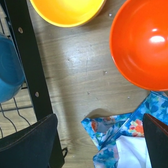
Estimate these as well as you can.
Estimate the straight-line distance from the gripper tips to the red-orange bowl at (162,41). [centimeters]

approximately 13.8 centimetres

